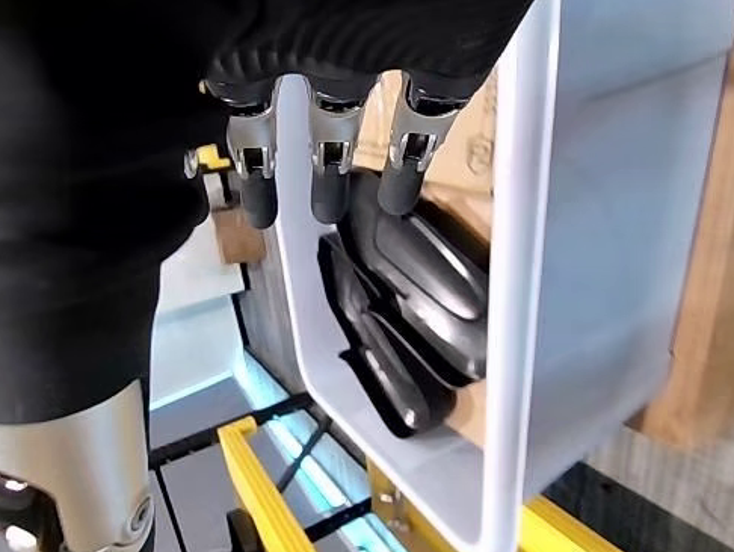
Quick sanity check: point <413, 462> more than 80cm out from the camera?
no
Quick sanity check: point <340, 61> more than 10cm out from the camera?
no
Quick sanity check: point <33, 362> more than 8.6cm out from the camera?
no
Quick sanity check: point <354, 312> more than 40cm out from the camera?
yes
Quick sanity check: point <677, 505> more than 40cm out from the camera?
yes
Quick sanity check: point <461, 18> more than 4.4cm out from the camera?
yes
